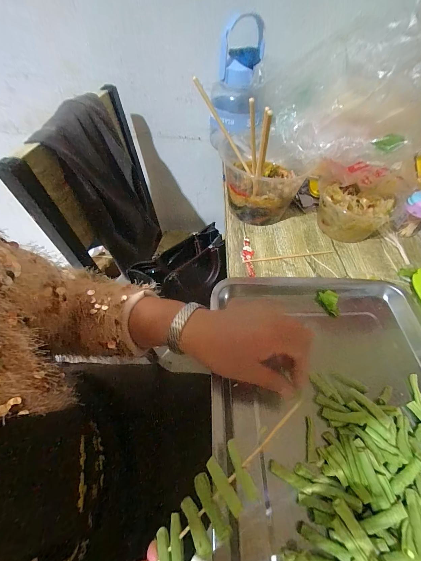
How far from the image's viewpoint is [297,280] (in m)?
0.353

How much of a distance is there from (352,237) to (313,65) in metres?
0.266

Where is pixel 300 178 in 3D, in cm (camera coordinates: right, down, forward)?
(15.0, -16.9, 38.4)

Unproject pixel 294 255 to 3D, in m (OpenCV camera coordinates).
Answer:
(0.146, -0.044, 0.407)

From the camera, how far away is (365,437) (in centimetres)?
24.1

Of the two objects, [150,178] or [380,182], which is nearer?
[380,182]

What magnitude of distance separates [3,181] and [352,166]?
1.818 feet

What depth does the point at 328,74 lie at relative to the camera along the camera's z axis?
0.310 m

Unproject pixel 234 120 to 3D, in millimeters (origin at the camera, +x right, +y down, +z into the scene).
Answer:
(54, -347, 506)

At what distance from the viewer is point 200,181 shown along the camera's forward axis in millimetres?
836

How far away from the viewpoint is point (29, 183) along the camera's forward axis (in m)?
0.378

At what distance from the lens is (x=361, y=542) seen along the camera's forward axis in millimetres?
195

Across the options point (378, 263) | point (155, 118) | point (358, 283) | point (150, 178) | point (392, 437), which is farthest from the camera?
point (150, 178)

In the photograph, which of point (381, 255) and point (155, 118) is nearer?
point (381, 255)

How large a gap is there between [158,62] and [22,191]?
35.7cm

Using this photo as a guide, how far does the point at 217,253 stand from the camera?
1.909ft

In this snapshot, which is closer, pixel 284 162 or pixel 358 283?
pixel 358 283

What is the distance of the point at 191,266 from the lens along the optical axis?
0.553 metres

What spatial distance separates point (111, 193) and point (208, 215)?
1.644 feet

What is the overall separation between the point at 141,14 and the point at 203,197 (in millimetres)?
583

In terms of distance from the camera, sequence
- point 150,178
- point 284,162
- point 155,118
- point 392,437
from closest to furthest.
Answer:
point 392,437
point 284,162
point 155,118
point 150,178

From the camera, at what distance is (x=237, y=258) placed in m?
0.397

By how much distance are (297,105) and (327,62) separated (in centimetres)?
6.9
